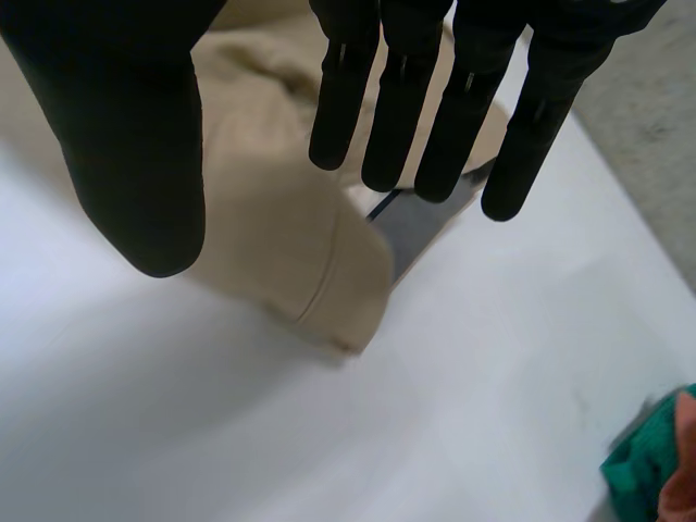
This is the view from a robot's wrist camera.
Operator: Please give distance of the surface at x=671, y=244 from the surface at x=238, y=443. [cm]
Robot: Somewhere around 66.6 centimeters.
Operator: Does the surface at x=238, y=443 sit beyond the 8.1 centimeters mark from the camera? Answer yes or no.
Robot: Yes
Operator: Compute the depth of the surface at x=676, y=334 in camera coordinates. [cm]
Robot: I'd say 49.2 centimeters.
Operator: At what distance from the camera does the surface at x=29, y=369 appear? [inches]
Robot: It's roughly 7.0 inches from the lens.
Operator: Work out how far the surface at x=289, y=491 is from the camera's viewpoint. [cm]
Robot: The surface at x=289, y=491 sits about 20.4 centimeters away.
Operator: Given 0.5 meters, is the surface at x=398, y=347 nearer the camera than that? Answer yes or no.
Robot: Yes
